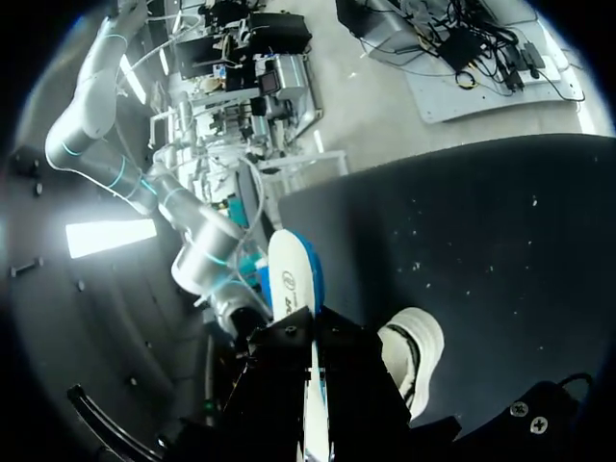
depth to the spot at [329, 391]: 58 mm
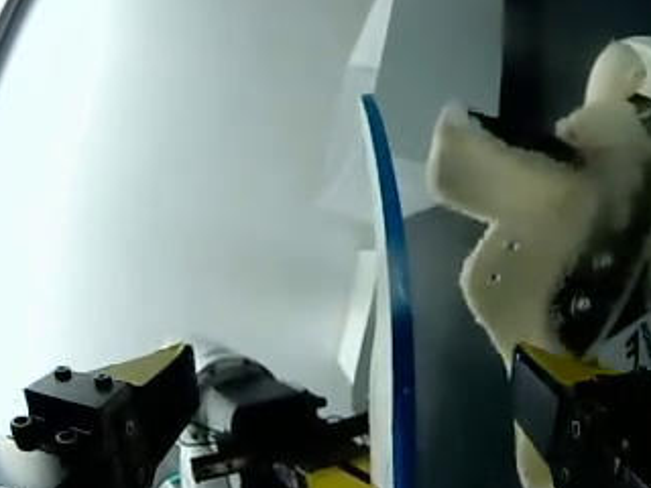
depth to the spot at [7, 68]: 1550 mm
